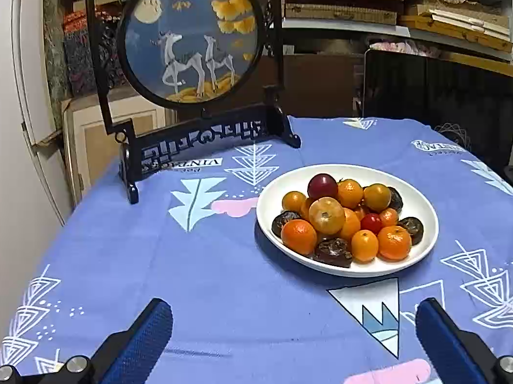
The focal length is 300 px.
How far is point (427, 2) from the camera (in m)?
1.180
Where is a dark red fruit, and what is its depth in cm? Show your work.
Location: (322, 185)
Opposite edges: (307, 187), (336, 184)
Size in pixels = √((336 - 307)² + (187 - 184)²) = 29 px
True size ≈ 3.7 cm
Depth = focal length · true size / size in pixels = 300 · 3.7 / 29 = 38.3 cm
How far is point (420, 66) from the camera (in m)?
1.218
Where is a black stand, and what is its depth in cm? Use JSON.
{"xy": [144, 154], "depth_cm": 54.4}
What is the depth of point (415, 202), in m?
0.447
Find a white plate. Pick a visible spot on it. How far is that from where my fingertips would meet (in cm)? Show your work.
Where the fingertips would meet: pixel (292, 297), depth ≈ 13.1 cm
White plate: pixel (417, 204), depth ≈ 44.2 cm
Forward = object depth - fingertip depth = 44.2 - 13.1 = 31.1 cm
Right of the fingertips ≈ 19.5 cm
Down from the fingertips ≈ -5.7 cm
Distance = √(forward² + right² + down²) = √(31.1² + 19.5² + (-5.7)²) = 37.1 cm
